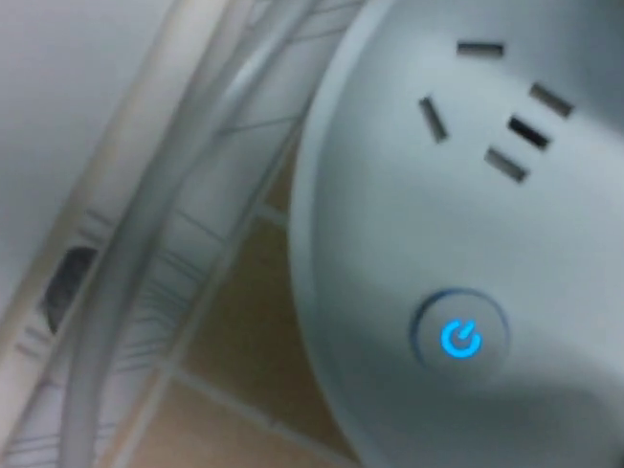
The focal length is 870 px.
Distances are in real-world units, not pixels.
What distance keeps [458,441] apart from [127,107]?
0.268 ft

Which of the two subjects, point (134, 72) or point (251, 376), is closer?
point (134, 72)

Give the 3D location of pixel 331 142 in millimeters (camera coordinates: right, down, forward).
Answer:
(4, -16, 155)

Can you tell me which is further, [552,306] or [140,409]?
[140,409]

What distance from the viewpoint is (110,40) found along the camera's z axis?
0.15m

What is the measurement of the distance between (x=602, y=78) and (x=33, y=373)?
0.12 m

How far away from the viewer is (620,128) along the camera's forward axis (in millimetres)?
141

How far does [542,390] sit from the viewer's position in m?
0.14

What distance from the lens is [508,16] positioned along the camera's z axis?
14.5 centimetres

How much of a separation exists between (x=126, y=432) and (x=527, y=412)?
0.286 ft

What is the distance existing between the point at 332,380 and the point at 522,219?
0.142ft

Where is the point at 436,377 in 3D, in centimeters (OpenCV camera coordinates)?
(2.2, 2.5, 14.9)

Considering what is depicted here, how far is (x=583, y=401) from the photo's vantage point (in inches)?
5.66

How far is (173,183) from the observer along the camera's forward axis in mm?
173

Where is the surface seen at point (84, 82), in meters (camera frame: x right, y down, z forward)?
(-0.038, -0.025, 0.152)

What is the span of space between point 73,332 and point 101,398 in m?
0.02

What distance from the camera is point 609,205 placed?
14.2 centimetres

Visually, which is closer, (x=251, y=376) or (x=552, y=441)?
(x=552, y=441)

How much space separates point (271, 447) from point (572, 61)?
99 millimetres

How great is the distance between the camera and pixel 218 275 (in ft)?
0.60

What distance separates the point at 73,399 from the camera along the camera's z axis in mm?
183
